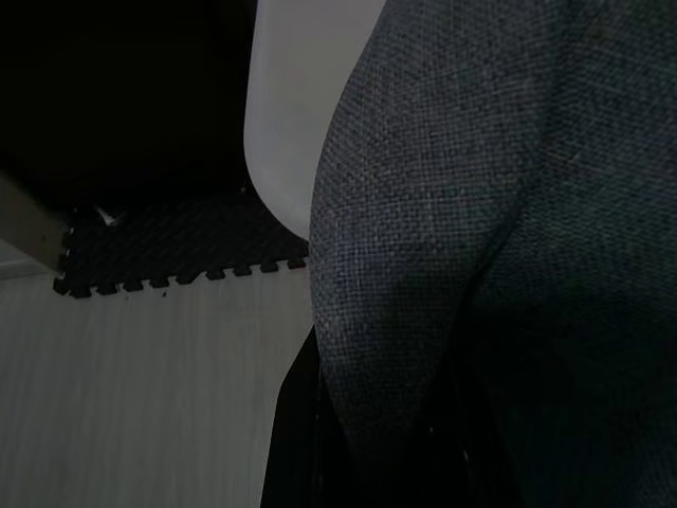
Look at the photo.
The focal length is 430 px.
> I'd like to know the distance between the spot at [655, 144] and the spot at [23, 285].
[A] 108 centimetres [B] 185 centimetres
A
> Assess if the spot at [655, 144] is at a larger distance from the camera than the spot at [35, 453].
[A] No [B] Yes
A
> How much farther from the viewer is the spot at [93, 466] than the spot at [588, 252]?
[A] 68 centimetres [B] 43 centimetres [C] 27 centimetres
A
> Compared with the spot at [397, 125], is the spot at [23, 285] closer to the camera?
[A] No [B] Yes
A
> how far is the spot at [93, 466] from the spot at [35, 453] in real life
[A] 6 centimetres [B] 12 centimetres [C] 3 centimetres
B
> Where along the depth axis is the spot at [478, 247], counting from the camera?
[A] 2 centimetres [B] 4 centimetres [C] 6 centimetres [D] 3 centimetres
C
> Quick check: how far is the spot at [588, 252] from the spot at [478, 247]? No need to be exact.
2 centimetres
